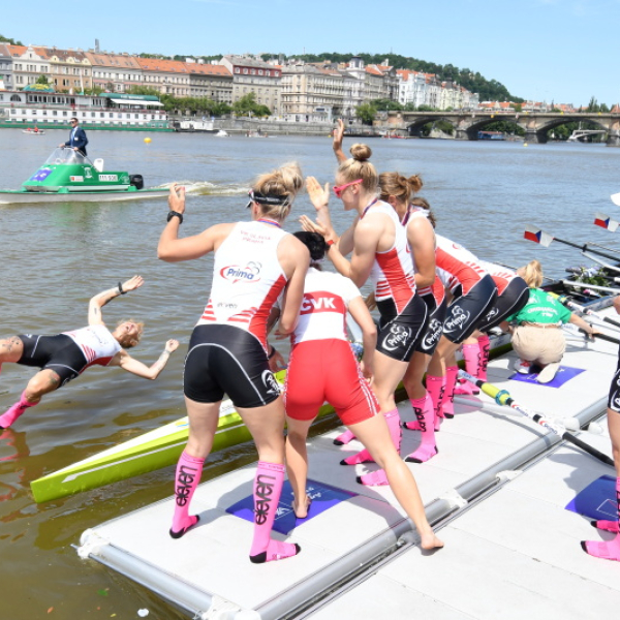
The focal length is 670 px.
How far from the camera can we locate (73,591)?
4250 mm

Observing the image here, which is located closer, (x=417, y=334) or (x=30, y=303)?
(x=417, y=334)

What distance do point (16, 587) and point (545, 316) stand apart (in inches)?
232

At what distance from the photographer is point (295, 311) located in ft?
12.2

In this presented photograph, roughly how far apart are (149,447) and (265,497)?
2.34m

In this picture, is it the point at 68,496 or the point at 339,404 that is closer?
the point at 339,404

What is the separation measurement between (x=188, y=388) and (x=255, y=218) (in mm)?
1010

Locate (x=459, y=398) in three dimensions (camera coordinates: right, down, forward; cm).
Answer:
(157, 93, 709)

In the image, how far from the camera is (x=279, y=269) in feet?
11.8

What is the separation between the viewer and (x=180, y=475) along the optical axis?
13.1 feet

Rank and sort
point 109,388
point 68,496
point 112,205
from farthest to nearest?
point 112,205, point 109,388, point 68,496

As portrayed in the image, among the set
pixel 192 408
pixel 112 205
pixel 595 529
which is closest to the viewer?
pixel 192 408

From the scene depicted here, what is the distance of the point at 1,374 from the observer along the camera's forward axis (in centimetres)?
812

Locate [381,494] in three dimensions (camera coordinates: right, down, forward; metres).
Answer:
(0.52, 1.34, 4.89)

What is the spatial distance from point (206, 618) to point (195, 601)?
148 millimetres

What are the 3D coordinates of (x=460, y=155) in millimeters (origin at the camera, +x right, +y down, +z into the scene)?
(17212, -17685, 77250)

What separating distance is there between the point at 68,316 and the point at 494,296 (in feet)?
23.5

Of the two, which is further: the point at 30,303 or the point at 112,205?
the point at 112,205

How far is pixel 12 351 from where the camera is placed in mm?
6195

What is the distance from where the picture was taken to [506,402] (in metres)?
6.20

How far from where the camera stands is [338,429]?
624 cm

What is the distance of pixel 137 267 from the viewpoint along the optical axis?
1493 cm

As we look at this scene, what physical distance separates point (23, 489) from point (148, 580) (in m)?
2.24
